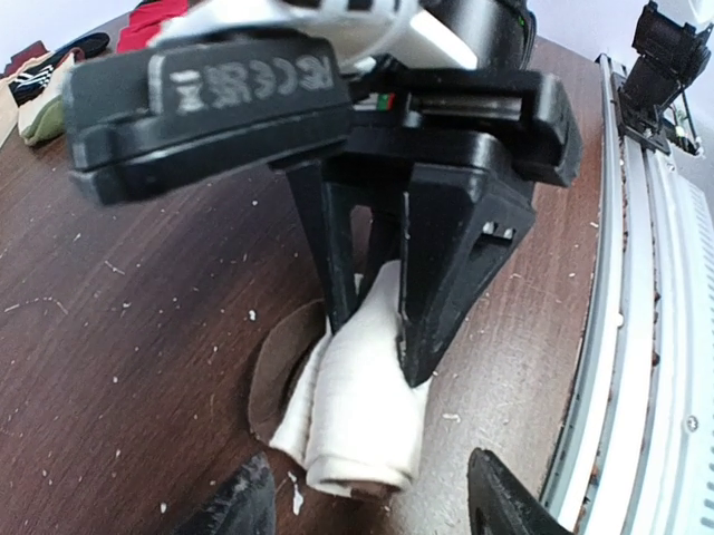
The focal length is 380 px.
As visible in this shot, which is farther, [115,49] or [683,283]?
[115,49]

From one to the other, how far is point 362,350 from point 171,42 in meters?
0.102

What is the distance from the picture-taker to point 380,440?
4.15 inches

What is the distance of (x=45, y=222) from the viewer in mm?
186

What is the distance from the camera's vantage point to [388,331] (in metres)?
0.126

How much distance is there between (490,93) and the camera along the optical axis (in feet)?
0.272

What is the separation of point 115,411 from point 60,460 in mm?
40

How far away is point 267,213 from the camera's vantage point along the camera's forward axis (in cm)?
20.4

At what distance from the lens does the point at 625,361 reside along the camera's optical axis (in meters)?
0.174

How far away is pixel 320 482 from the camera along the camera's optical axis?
10.4 cm

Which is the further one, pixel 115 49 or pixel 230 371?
pixel 115 49

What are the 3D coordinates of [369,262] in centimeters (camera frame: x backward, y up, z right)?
(-15.8, 0.7, 0.1)

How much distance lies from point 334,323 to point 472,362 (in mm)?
71

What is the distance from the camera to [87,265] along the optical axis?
173mm

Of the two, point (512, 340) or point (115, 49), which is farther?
point (115, 49)

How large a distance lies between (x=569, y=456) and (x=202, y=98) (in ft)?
0.620

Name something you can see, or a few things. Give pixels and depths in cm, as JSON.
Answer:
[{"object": "metal rail", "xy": [658, 334], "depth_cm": 18.6}]

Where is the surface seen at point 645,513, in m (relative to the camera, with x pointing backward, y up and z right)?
(-0.126, -0.118, 0.139)
